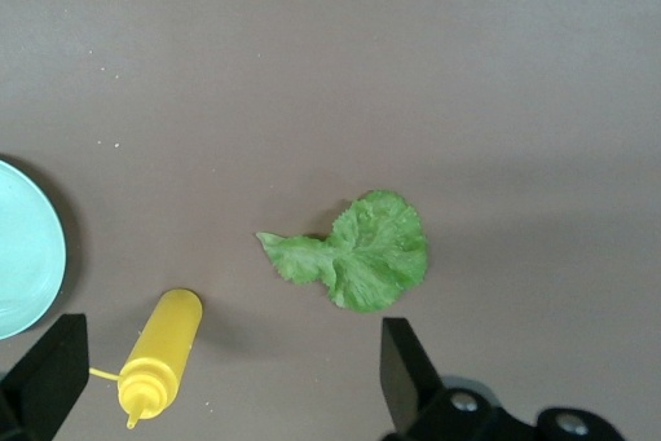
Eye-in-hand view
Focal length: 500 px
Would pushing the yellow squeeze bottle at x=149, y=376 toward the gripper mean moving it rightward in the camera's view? Yes
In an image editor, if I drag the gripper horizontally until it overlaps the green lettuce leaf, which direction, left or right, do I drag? Right
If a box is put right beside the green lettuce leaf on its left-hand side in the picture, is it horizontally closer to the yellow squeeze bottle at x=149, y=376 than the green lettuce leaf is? Yes
